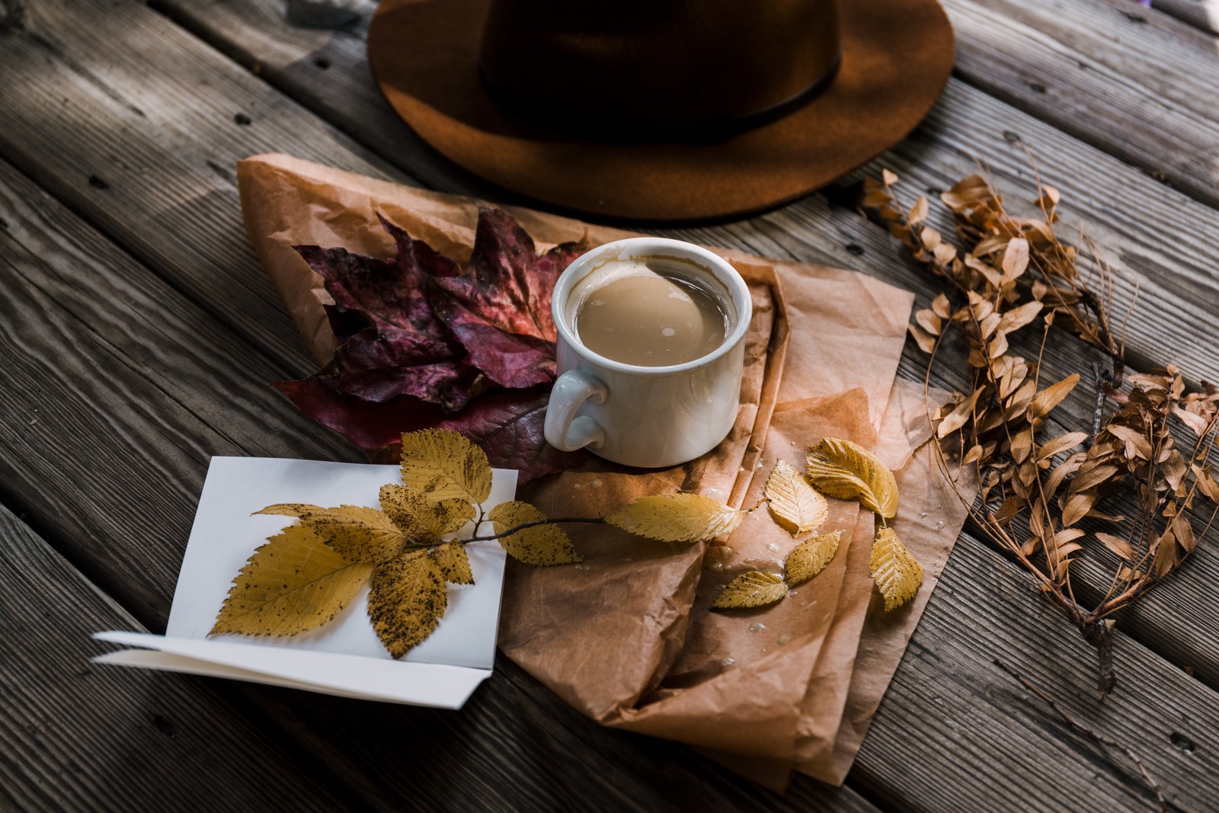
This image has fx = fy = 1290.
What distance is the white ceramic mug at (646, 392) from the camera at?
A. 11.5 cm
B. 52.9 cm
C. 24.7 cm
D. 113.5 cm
B. 52.9 cm
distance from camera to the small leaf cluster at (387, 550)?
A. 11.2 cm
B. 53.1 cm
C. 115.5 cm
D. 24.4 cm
B. 53.1 cm
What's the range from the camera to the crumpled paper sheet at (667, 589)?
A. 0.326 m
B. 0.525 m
B. 0.525 m
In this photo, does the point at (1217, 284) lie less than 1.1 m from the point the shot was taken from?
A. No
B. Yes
B. Yes
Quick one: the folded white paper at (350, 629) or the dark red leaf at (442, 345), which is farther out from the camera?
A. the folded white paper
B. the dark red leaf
B. the dark red leaf
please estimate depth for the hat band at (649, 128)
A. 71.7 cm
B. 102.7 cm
A. 71.7 cm
